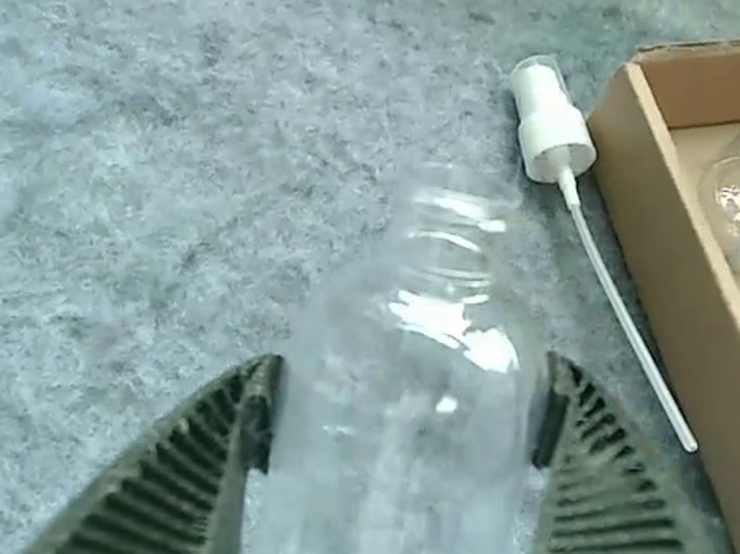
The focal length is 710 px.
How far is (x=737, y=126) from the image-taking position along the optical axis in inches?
10.32

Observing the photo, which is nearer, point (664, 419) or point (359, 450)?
point (359, 450)

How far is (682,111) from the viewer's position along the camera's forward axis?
9.73 inches

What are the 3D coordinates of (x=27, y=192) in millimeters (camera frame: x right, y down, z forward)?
(-104, -26, 218)

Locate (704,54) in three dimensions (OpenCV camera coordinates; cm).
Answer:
(10.6, -7.0, 22.5)

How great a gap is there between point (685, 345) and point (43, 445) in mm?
178

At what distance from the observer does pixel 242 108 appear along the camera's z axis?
0.784 feet

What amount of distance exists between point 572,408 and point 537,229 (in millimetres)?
128

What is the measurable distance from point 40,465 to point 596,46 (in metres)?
0.234

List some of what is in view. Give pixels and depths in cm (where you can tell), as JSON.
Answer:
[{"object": "cardboard box", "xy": [682, 335], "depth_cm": 20.8}, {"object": "clear bottle", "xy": [431, 310]}]

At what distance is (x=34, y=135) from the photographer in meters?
0.225

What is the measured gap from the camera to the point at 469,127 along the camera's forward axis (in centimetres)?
24.8

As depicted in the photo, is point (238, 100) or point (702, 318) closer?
point (702, 318)

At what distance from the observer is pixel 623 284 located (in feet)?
0.757

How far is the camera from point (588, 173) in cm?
24.5

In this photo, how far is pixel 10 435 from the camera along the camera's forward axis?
191 millimetres

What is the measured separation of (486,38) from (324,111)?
0.234ft

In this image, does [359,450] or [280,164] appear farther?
[280,164]
